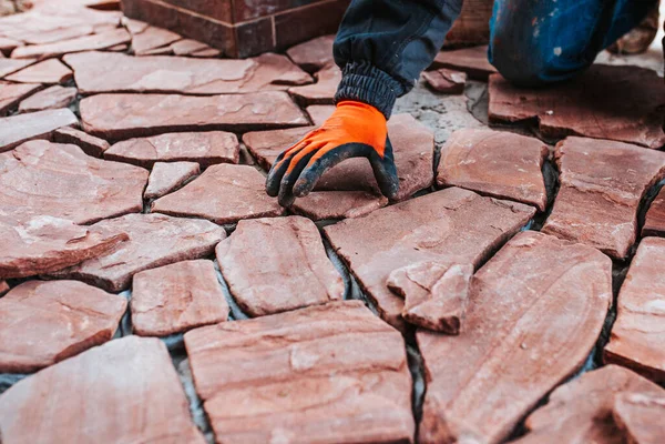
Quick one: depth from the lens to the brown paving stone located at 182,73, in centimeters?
163.0 cm.

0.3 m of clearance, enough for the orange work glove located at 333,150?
Yes.

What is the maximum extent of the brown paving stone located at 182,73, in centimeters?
45.5 cm.

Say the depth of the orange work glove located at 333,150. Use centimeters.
119.8 cm.

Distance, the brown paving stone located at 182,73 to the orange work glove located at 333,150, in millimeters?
545 mm.

